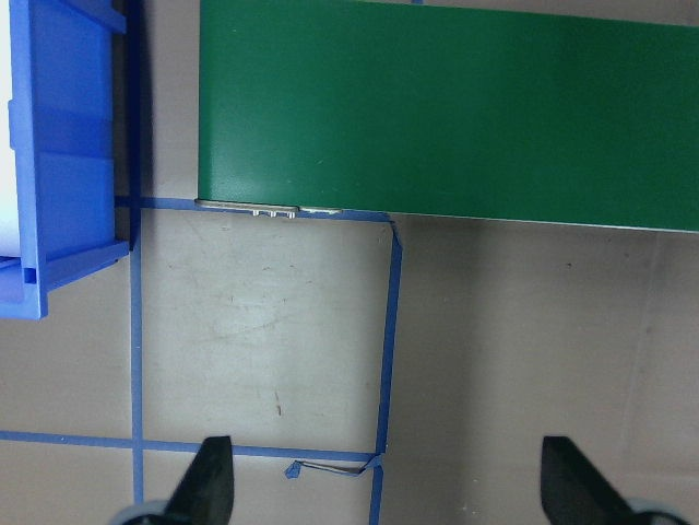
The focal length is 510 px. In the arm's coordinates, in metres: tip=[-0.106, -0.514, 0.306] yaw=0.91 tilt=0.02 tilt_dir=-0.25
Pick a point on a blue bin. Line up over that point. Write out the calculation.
Blue bin: at (61, 37)
Going straight down, the gripper lands at: (365, 282)
Error right in the image ~ -0.210 m
Error up in the image ~ 0.194 m
Image right, in the arm's axes = (cos(yaw), sin(yaw)) = (cos(0.91), sin(0.91)) = (0.614, 0.790)
Image up, in the arm's axes = (-sin(yaw), cos(yaw)) = (-0.790, 0.614)
Move = error right * image right + error up * image up = -0.210 * (0.614, 0.790) + 0.194 * (-0.790, 0.614) = (-0.282, -0.047) m
Goal = tip + move = (-0.106, -0.514) + (-0.282, -0.047) = (-0.388, -0.561) m
Distance to move = sqrt((-0.282)**2 + (-0.047)**2) = 0.286 m
Lined up before the move (within 0.02 m)? 0.286 >= 0.02, so no
